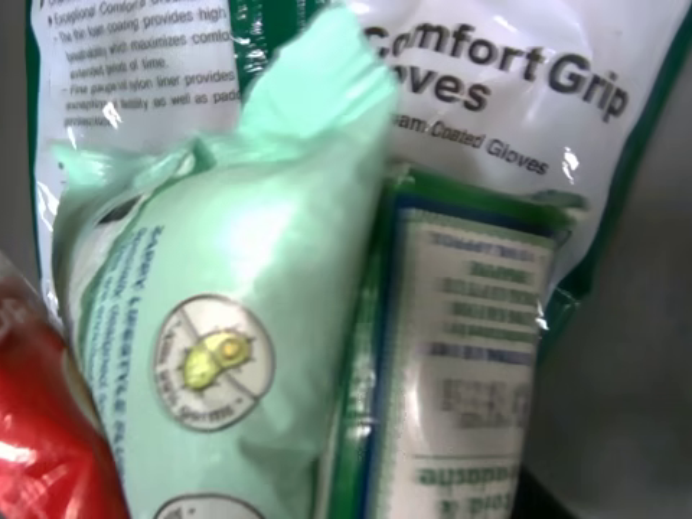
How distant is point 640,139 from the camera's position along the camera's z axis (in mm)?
91

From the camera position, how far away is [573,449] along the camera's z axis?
0.320 ft

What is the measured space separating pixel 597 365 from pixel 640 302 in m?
0.015

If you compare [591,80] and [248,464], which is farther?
[591,80]

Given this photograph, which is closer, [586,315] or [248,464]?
[248,464]

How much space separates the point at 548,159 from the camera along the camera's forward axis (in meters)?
0.087

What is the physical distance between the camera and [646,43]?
0.088 metres

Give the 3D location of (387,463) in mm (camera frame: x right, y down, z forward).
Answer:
(5, 25, 58)

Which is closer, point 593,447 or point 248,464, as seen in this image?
point 248,464

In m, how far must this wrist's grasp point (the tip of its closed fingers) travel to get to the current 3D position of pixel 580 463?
0.054

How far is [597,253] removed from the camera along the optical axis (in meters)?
0.093

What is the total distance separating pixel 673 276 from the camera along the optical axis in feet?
0.301

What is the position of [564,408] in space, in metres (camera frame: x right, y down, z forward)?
(0.045, 0.031, 0.097)

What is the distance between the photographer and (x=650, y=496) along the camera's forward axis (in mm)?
96

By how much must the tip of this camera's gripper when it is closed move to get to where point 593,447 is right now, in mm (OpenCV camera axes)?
(56, 4, 2)

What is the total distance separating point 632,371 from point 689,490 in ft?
0.085

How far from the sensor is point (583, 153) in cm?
8.8

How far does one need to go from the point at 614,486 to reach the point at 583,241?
0.051m

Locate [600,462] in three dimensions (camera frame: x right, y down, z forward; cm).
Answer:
(5.2, 4.1, 9.7)

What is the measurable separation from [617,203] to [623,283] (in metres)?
0.016

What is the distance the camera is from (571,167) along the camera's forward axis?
3.47 inches

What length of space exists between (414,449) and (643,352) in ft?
0.201

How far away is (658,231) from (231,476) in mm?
88
